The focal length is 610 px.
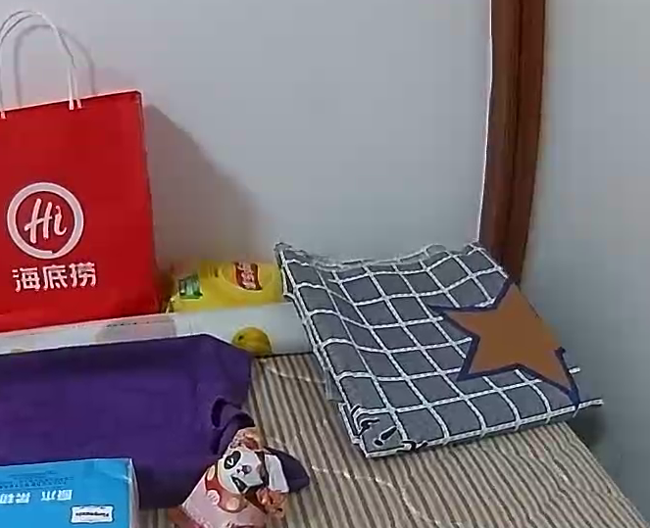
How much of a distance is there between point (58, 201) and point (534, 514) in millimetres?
536

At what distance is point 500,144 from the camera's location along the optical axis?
0.78 meters

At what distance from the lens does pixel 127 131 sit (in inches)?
22.48

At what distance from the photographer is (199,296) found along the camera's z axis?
0.68m

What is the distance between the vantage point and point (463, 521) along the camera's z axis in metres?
0.42

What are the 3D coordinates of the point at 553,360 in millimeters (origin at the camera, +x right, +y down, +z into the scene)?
(238, 90, 589)

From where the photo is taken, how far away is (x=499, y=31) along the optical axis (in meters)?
0.73

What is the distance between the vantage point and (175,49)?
657 millimetres

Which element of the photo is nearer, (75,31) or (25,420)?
(25,420)

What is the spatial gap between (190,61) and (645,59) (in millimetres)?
499

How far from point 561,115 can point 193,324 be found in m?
0.51

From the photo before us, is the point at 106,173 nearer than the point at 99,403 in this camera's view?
No

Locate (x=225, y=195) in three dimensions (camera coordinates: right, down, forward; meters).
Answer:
(-0.121, -0.086, 0.741)

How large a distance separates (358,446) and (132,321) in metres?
0.27

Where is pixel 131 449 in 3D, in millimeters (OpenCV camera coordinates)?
(-159, 152, 465)

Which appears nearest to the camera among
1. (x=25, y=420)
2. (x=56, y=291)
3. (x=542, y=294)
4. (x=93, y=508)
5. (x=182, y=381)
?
(x=93, y=508)

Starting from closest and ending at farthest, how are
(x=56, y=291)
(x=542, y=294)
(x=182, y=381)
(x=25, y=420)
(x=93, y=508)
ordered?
(x=93, y=508)
(x=25, y=420)
(x=182, y=381)
(x=56, y=291)
(x=542, y=294)

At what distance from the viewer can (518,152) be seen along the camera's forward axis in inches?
30.35

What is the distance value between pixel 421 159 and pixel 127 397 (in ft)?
1.58

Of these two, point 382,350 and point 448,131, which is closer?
point 382,350

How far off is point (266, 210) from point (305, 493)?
1.339 ft

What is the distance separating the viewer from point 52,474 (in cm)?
35.2

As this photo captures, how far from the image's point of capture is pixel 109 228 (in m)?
0.60
